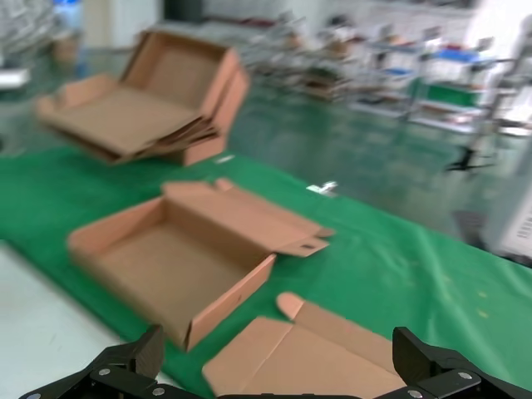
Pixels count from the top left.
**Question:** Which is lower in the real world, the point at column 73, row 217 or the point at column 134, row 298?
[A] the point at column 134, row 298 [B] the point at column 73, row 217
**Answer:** [B] the point at column 73, row 217

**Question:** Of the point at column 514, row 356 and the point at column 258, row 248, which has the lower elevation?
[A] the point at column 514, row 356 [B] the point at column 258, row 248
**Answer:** [A] the point at column 514, row 356

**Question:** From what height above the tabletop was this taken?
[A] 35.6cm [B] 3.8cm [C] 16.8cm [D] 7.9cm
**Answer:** [A] 35.6cm

